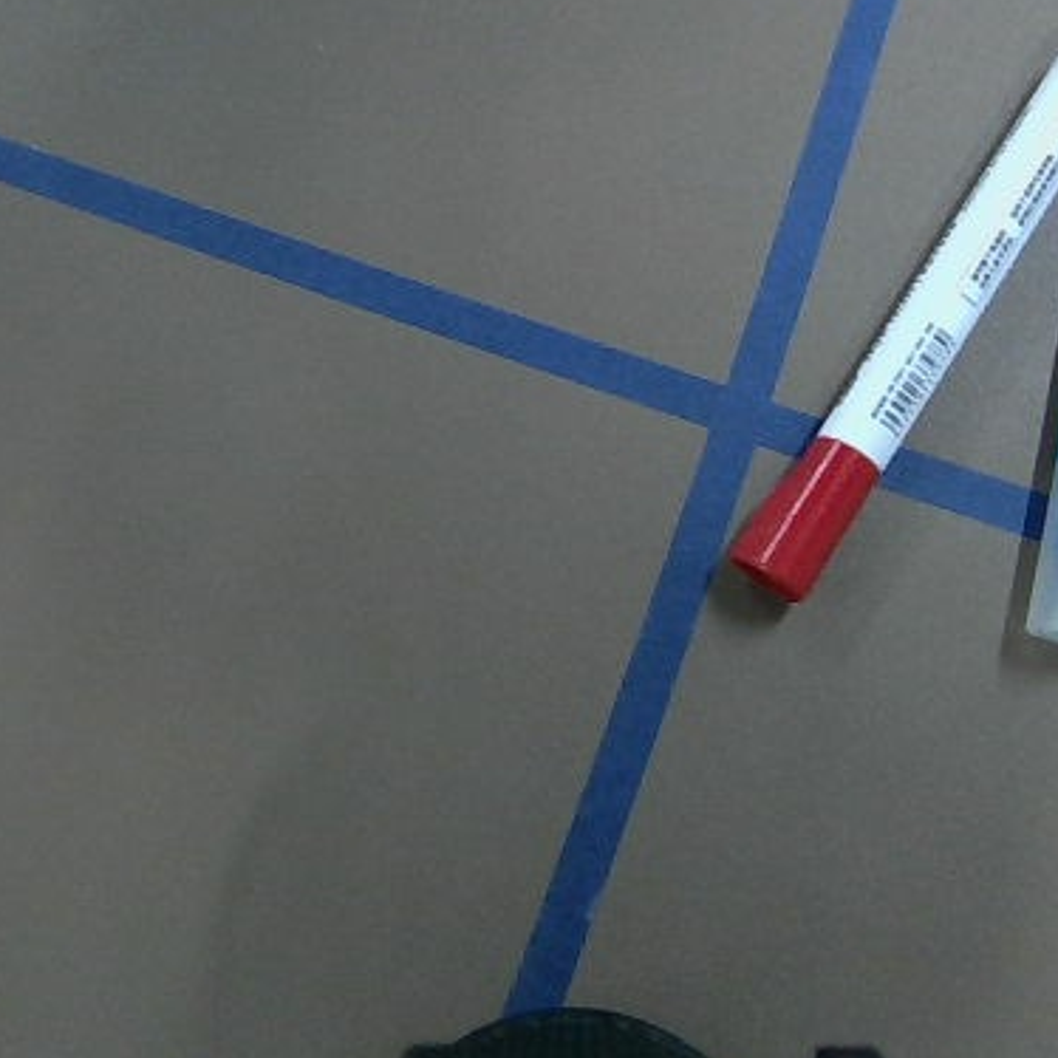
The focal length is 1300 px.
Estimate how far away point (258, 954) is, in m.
0.249
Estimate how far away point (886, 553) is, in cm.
26.6
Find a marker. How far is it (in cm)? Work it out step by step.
Location: (793, 533)
Edge pixels: (910, 288), (969, 327)
Size in the image = sqrt((969 - 910)^2 + (327 - 288)^2) = 71 px
True size ≈ 1.4 cm
Distance = focal length * true size / size in the image = 1300 * 1.4 / 71 = 25.6 cm
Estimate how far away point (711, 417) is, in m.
0.275
